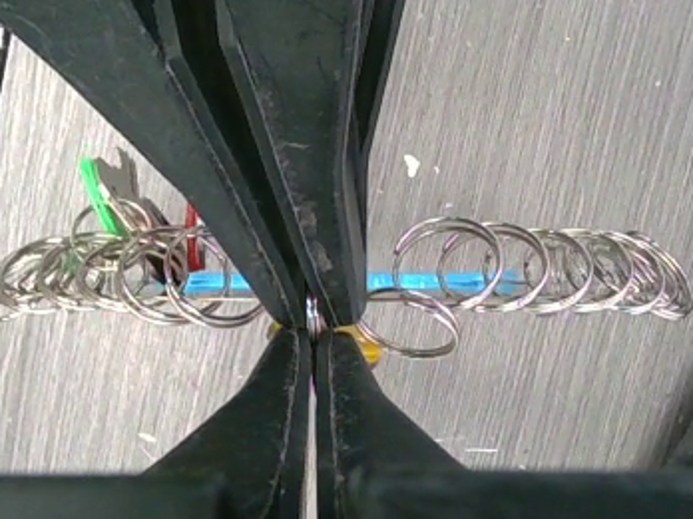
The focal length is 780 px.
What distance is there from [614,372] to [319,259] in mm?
331

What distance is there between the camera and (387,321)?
39.0 cm

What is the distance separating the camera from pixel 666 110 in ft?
1.294

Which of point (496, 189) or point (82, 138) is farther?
point (496, 189)

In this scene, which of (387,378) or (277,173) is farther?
(387,378)

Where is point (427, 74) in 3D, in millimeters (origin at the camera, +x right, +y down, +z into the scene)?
(38, -88, 372)

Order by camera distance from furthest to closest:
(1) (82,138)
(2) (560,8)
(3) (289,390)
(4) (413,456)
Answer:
(2) (560,8) > (1) (82,138) > (3) (289,390) > (4) (413,456)

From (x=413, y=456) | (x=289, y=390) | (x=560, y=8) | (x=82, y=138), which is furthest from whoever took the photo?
(x=560, y=8)

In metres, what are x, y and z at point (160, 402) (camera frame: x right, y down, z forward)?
(-0.091, 0.070, 0.379)

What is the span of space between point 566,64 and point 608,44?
2.3cm

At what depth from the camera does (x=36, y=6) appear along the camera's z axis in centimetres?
8.2

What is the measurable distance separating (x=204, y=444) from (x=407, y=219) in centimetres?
30.0

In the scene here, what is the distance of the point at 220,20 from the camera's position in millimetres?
89

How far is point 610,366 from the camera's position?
0.414 metres

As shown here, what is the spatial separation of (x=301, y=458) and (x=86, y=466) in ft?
1.064

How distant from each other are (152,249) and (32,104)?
0.223 m

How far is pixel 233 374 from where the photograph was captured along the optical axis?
1.252ft

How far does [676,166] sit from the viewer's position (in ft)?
1.313

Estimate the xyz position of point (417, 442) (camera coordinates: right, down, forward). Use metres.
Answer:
(0.008, 0.021, 0.090)

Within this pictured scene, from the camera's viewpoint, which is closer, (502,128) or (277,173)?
(277,173)

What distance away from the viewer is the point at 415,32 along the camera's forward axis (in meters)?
0.368

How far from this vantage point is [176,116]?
98 mm

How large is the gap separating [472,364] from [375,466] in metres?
0.327
